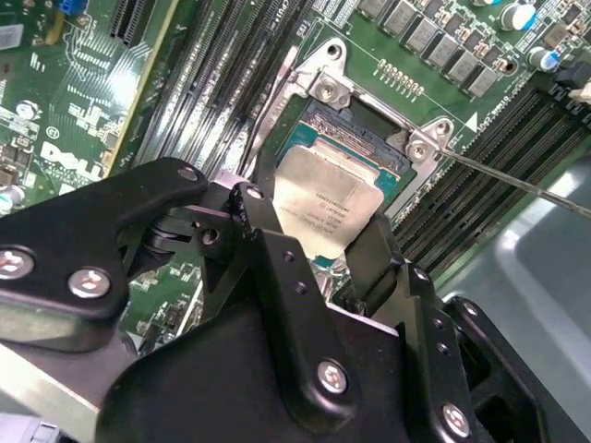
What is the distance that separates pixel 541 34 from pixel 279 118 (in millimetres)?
104

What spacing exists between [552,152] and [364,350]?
13.6 centimetres

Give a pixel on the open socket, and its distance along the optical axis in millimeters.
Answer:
[355, 125], 150 millimeters

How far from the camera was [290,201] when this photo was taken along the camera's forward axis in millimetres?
146

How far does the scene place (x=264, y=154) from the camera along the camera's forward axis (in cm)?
14.6

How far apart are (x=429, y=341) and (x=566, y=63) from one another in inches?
4.74

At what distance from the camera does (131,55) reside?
138mm

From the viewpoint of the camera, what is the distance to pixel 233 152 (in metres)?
0.157

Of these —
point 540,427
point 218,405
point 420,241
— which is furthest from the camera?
point 420,241

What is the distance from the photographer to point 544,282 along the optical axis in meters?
0.154

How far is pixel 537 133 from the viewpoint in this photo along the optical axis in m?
0.154

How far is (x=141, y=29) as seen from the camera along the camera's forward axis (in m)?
0.130

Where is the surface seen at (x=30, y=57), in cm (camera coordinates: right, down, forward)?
(-10.0, -6.1, 13.7)

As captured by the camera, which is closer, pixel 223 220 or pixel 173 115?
pixel 223 220

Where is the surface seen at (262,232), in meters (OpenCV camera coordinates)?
(-0.008, 0.003, 0.093)

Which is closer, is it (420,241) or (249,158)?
(249,158)

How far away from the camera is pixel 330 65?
5.45 inches

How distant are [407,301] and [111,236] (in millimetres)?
80
